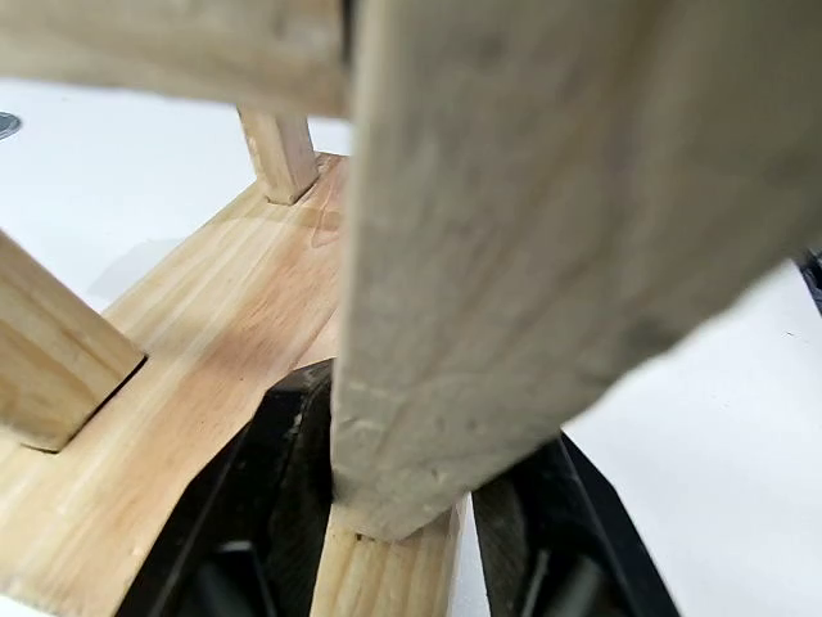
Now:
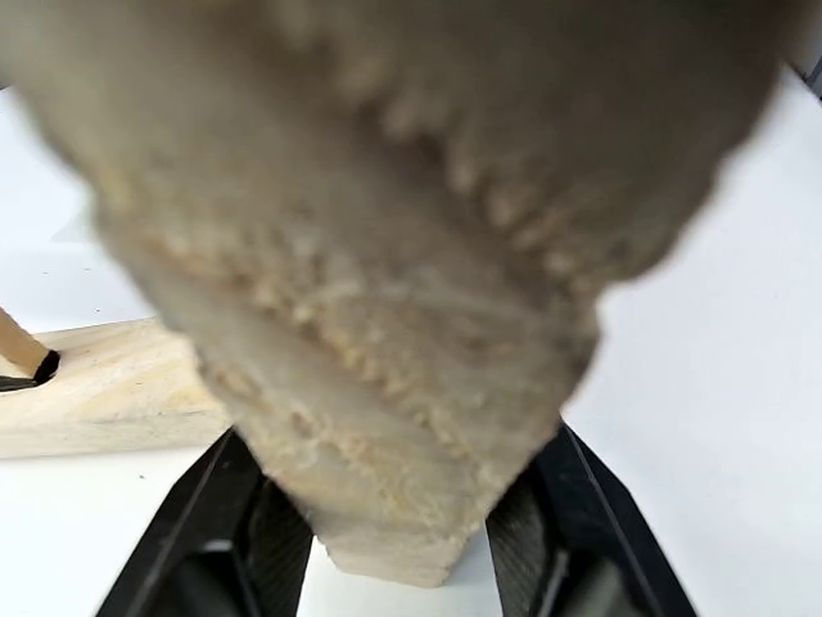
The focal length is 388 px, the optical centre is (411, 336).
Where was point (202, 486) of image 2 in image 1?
on the gripper
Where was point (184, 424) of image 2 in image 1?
[226, 410]
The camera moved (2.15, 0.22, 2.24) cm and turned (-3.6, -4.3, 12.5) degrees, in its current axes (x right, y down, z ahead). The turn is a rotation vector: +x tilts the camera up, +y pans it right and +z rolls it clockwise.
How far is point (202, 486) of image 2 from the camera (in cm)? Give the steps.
Same point in image 1: it moves with the camera, so can't triangulate
Estimated depth ~ 6.0 cm
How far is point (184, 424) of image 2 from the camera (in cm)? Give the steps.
Same point in image 1: (226, 410)
Lens distortion: small
With the camera's turn undone = (226, 410) rotated by (3.6, 4.3, -12.5) degrees = (279, 417)
Parallax in x = 279 - 184 = 95 px
Pixels from centre = 279 - 411 = -132 px
Depth = (focal length * move right - pixels from centre * move ahead) / parallax = (388 * 2.15 - (-132) * 2.24) / 95 = (834.2 - (-295.68)) / 95 = 1129.88 / 95 = 11.9 cm
